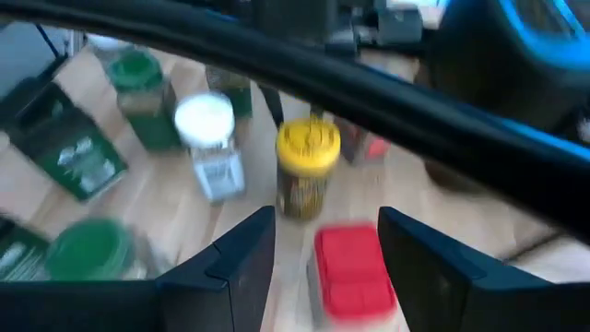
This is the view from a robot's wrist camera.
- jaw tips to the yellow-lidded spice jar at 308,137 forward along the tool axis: 0.115 meters
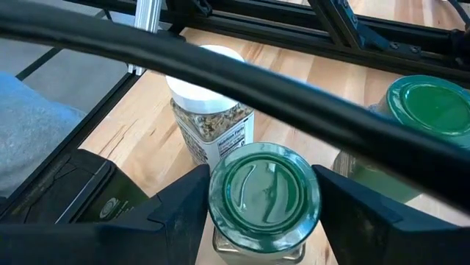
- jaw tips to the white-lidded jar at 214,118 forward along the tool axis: 0.030 meters
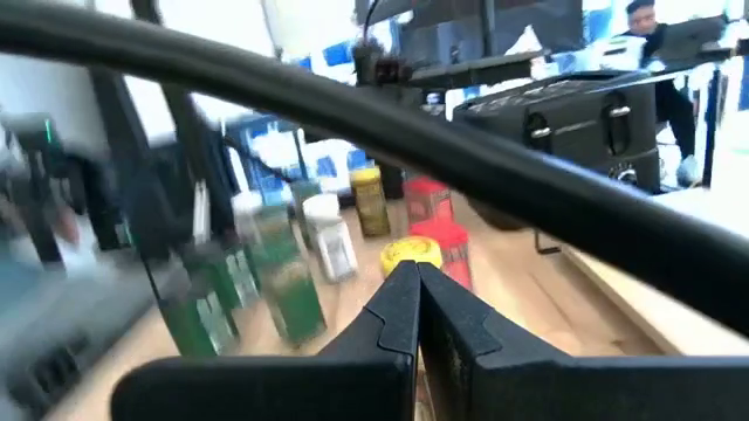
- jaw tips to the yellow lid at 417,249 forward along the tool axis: 0.177 meters
